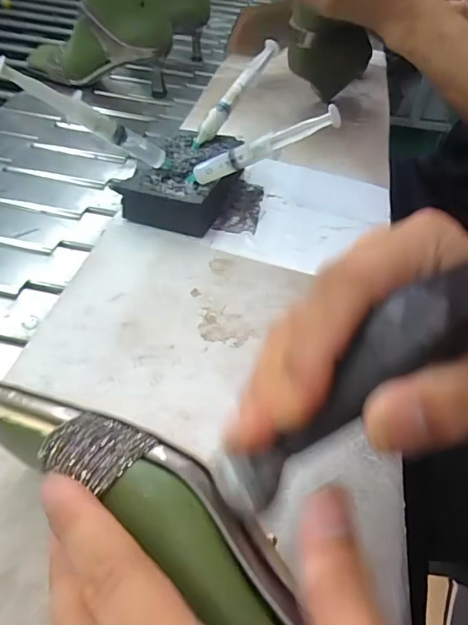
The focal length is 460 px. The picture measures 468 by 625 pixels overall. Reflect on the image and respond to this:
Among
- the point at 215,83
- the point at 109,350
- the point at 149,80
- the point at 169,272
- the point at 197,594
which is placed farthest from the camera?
the point at 149,80

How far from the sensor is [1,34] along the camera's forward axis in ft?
3.061

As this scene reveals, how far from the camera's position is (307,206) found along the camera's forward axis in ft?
1.467

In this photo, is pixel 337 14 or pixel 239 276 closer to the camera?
pixel 239 276

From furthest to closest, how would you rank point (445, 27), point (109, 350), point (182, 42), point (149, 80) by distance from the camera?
1. point (182, 42)
2. point (149, 80)
3. point (445, 27)
4. point (109, 350)

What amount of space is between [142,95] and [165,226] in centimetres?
48.5

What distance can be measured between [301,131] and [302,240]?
3.99 inches

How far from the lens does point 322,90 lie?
2.049ft

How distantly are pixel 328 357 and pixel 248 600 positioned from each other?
88mm

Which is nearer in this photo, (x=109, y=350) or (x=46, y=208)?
(x=109, y=350)

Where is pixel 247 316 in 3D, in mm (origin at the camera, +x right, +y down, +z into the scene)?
(10, 3, 340)

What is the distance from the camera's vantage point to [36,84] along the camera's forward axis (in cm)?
33.7

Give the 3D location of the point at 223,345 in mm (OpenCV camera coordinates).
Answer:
(-7, 23, 320)

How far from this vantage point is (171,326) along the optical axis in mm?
328

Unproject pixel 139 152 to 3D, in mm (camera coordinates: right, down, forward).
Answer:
(-79, -133, 391)

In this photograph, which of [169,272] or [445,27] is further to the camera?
[445,27]

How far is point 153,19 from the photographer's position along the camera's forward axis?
0.701m

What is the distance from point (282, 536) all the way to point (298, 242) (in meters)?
0.275

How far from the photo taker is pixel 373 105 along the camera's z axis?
65.3 cm

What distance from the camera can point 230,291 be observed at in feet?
1.172

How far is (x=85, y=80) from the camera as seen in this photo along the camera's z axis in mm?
757

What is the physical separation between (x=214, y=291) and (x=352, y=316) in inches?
8.71

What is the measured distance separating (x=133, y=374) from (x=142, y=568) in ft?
0.557
